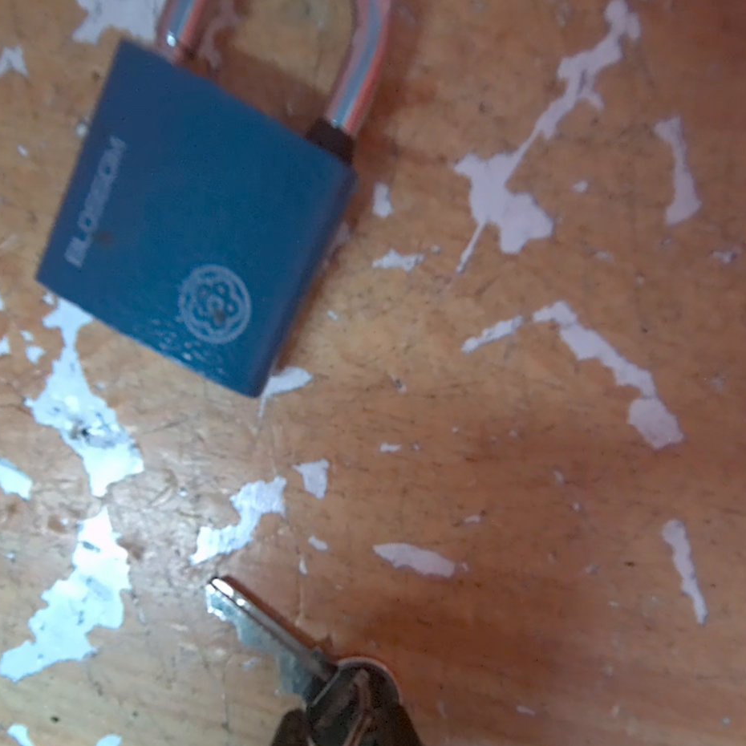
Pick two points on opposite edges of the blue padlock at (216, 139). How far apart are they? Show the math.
Real size ≈ 3.7 cm
Edges: (101, 95), (352, 192)
Apparent size = sqrt((352 - 101)^2 + (192 - 95)^2) = 269 px
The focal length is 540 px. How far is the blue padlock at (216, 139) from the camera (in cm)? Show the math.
Distance = focal length * real size / apparent size = 540 * 3.7 / 269 = 7.4 cm
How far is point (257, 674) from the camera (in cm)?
10.4
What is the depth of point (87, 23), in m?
0.085
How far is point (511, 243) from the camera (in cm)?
8.7
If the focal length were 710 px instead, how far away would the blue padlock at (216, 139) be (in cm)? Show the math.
Distance = focal length * real size / apparent size = 710 * 3.7 / 269 = 9.8 cm
